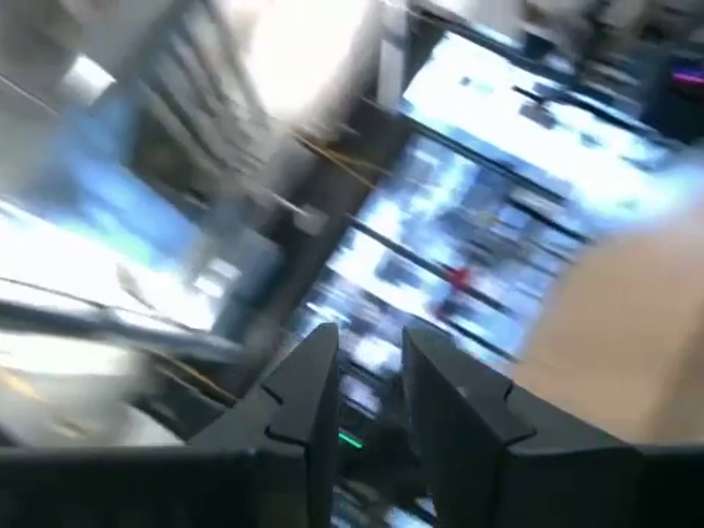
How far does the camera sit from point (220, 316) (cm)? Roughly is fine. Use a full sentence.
Point (220, 316) has a depth from the camera of 365 cm.
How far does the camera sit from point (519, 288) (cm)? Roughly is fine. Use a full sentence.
Point (519, 288) has a depth from the camera of 344 cm.
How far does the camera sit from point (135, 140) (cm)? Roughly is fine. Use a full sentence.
Point (135, 140) has a depth from the camera of 267 cm.
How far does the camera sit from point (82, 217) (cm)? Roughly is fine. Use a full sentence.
Point (82, 217) has a depth from the camera of 264 cm.
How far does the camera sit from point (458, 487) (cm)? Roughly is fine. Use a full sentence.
Point (458, 487) has a depth from the camera of 8 cm.
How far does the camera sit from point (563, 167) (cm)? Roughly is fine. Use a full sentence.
Point (563, 167) has a depth from the camera of 347 cm.
